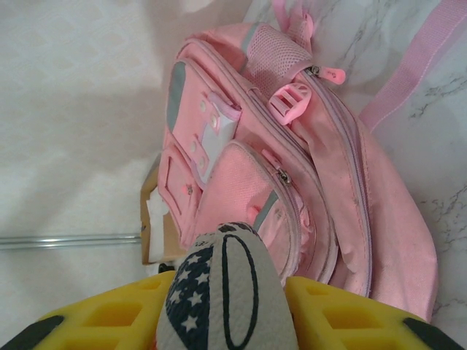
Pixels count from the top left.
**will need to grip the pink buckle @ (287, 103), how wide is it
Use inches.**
It measures about 1.5 in.

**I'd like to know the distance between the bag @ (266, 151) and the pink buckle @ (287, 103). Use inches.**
Around 1.8 in, point to point.

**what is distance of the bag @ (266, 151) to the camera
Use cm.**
Close to 25.4 cm.

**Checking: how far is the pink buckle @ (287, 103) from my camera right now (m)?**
Depth: 0.249 m.

